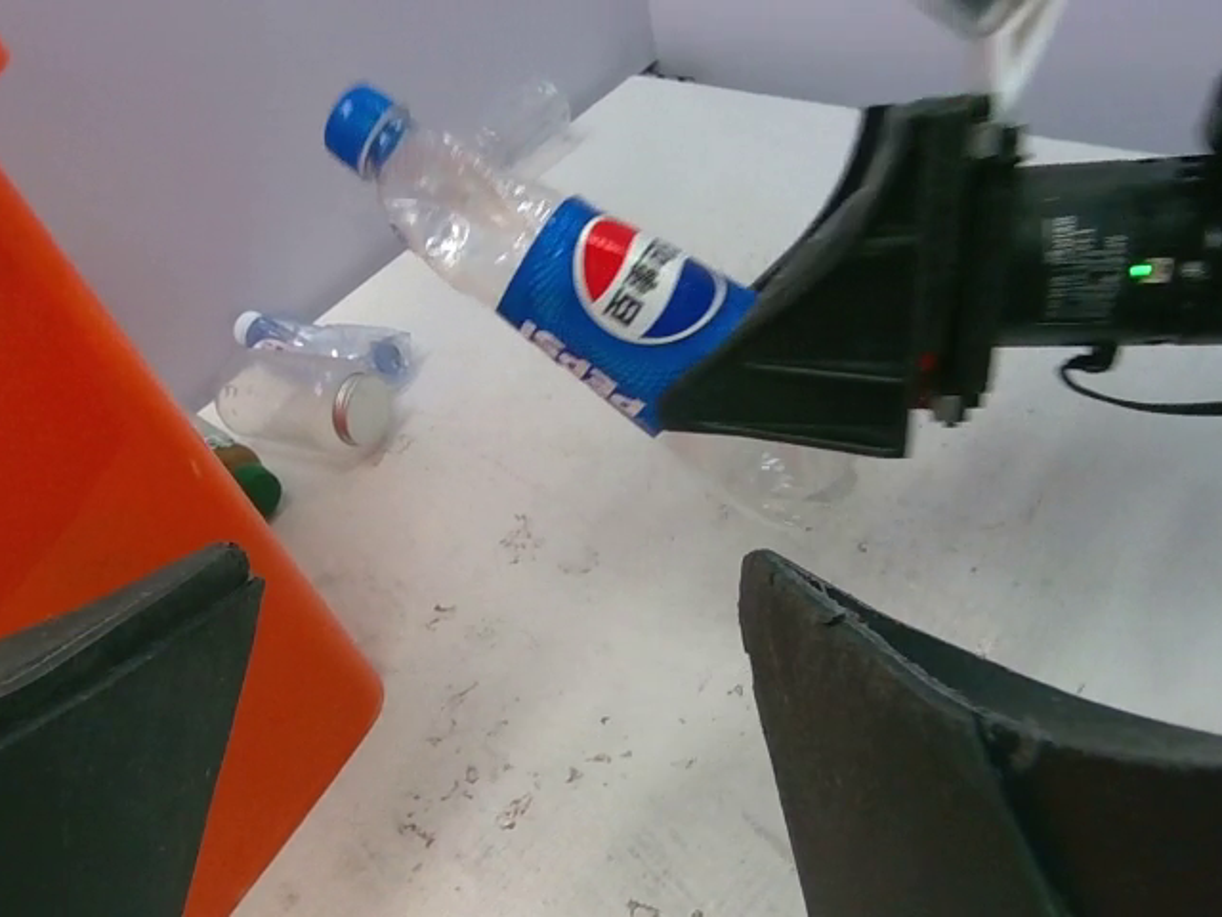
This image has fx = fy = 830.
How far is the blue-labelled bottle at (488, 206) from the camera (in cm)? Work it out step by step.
Physical span ≈ 16.1 cm
Endpoints: (342, 99), (698, 360)
Span in pixels = √((698 − 342)² + (360 − 99)²) = 441 px
Depth = focal length × physical span ÷ span in pixels = 830 × 16.1 ÷ 441 = 30.3 cm
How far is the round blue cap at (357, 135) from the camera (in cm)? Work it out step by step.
Physical span ≈ 2.8 cm
Endpoints: (341, 160), (385, 95)
Span in pixels = √((385 − 341)² + (160 − 95)²) = 78 px
Depth = focal length × physical span ÷ span in pixels = 830 × 2.8 ÷ 78 = 29.8 cm
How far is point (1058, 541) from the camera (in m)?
0.428
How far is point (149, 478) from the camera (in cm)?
30.9
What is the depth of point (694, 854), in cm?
38.2
